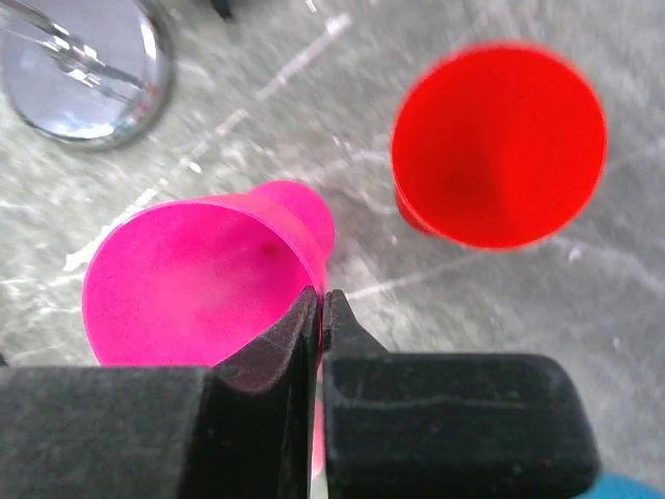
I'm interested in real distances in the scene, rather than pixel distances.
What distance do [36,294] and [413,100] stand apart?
14.87 inches

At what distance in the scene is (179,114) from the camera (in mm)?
343

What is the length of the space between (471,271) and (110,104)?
32.1 centimetres

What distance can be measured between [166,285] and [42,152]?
0.293 meters

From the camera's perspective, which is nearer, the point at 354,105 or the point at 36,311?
the point at 354,105

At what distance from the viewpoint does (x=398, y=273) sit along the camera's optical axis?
33.2 centimetres

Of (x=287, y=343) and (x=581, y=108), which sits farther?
(x=581, y=108)

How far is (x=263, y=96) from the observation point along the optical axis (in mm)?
335

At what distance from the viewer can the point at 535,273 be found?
0.321 m

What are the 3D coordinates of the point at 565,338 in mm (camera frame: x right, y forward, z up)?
(179, 322, -73)

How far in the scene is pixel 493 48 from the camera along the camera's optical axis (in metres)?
0.159

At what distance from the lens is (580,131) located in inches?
6.65

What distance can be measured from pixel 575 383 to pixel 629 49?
26.0 centimetres

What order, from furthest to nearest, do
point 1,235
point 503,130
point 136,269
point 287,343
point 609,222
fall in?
1. point 1,235
2. point 609,222
3. point 503,130
4. point 136,269
5. point 287,343

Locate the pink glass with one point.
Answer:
(198, 282)

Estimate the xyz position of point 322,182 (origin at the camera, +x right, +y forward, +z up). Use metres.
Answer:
(-0.014, 0.334, 0.052)

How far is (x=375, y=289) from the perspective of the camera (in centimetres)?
33.5

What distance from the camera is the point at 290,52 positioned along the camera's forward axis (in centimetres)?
33.1
